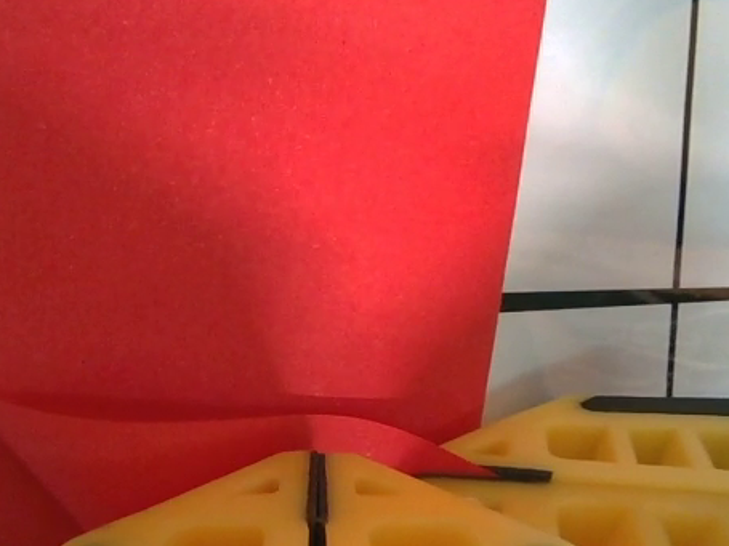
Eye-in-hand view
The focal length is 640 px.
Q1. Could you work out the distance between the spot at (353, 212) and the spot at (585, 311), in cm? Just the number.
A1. 7.1

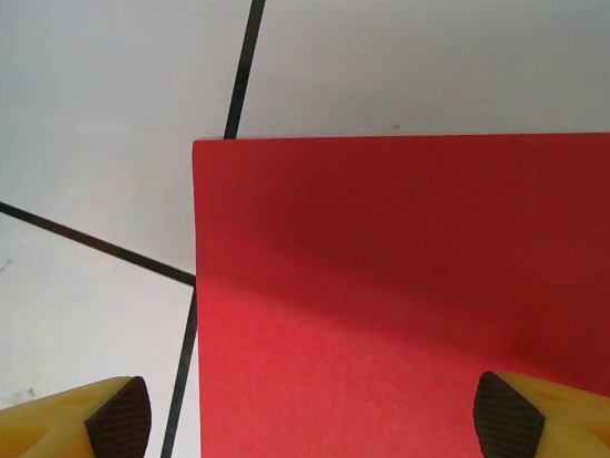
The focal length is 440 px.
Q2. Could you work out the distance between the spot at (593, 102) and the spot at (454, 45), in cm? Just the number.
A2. 3.3

